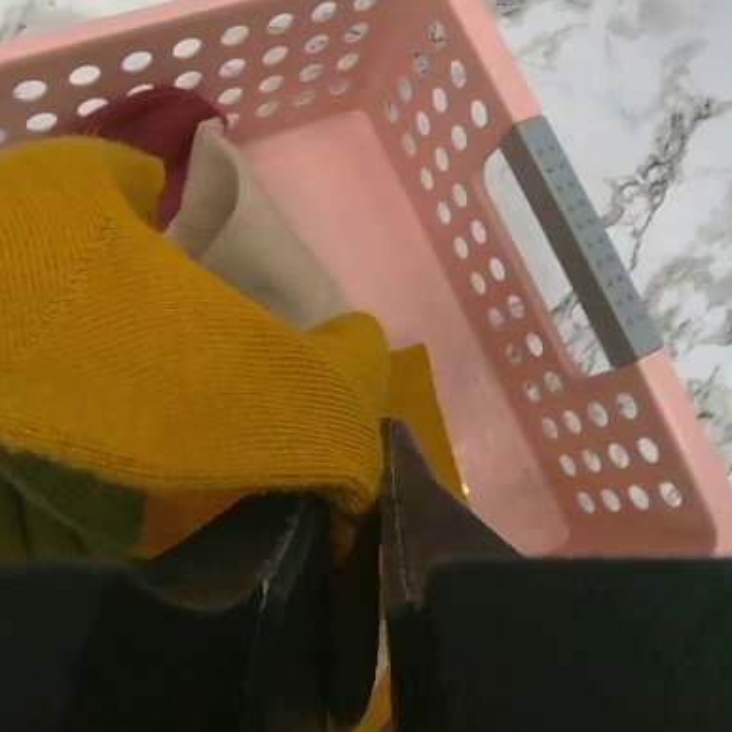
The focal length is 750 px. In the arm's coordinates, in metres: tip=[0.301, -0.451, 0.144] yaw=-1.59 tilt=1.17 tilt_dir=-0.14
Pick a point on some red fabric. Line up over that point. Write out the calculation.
Red fabric: pixel (156, 122)
Going straight down, the gripper lands at: (284, 486)
Offset right in the picture ≈ -0.051 m
Offset up in the picture ≈ 0.105 m
Picture right, in the arm's axes = (cos(yaw), sin(yaw)) = (cos(-1.59), sin(-1.59)) = (-0.019, -1.000)
Picture up, in the arm's axes = (-sin(yaw), cos(yaw)) = (1.000, -0.019)
Move = offset right × picture right + offset up × picture up = -0.051 × (-0.019, -1.000) + 0.105 × (1.000, -0.019) = (0.106, 0.049) m
Target = tip + move = (0.301, -0.451) + (0.106, 0.049) = (0.407, -0.402) m
Length of the move = √(0.106² + 0.049²) = 0.117 m
Already lined up (within 0.02 m)? 0.117 ≥ 0.02, so no
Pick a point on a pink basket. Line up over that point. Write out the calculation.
Pink basket: pixel (366, 84)
Going straight down, the gripper lands at: (284, 486)
Offset right in the picture ≈ 0.020 m
Offset up in the picture ≈ 0.145 m
Picture right, in the arm's axes = (cos(yaw), sin(yaw)) = (cos(-1.59), sin(-1.59)) = (-0.019, -1.000)
Picture up, in the arm's axes = (-sin(yaw), cos(yaw)) = (1.000, -0.019)
Move = offset right × picture right + offset up × picture up = 0.020 × (-0.019, -1.000) + 0.145 × (1.000, -0.019) = (0.145, -0.023) m
Target = tip + move = (0.301, -0.451) + (0.145, -0.023) = (0.446, -0.474) m
Length of the move = √(0.145² + (-0.023)²) = 0.147 m
Already lined up (within 0.02 m)? 0.147 ≥ 0.02, so no
